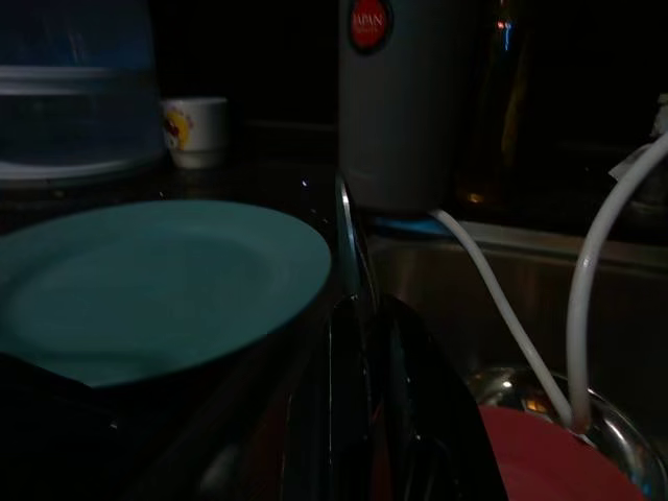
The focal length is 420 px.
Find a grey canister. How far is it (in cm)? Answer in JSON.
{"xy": [404, 49], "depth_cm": 34.3}
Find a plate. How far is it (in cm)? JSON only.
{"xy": [133, 292], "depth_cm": 23.4}
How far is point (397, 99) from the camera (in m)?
0.359
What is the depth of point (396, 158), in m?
0.375
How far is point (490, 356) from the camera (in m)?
0.410
